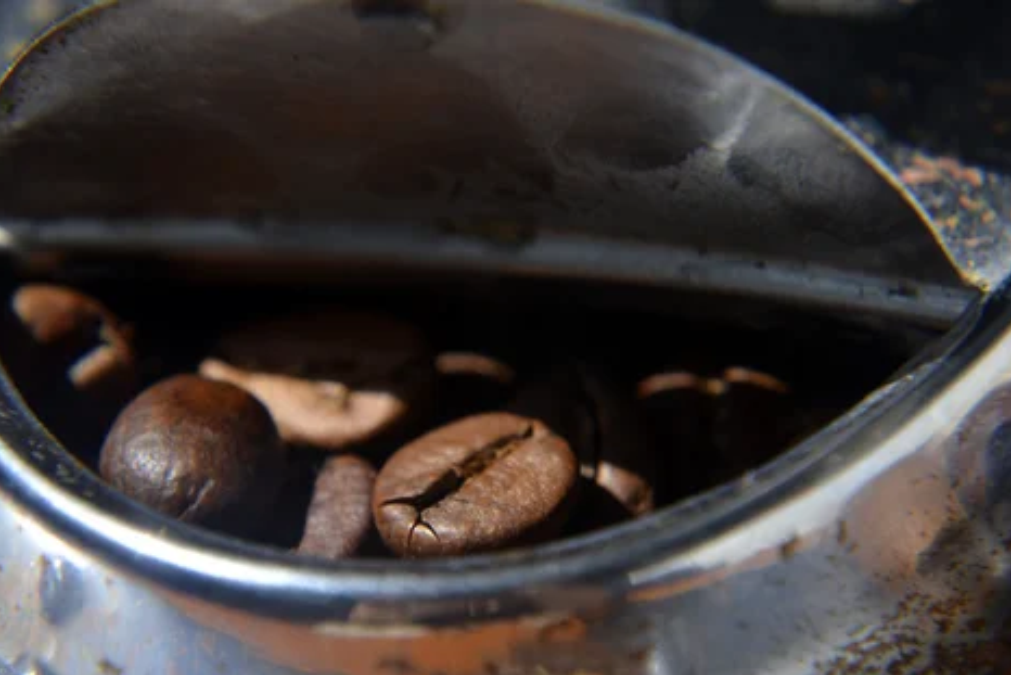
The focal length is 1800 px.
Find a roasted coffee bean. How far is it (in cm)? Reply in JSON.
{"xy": [330, 374], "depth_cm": 9.4}
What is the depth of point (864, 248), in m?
0.085
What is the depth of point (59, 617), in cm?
7.8
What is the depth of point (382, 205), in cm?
9.2
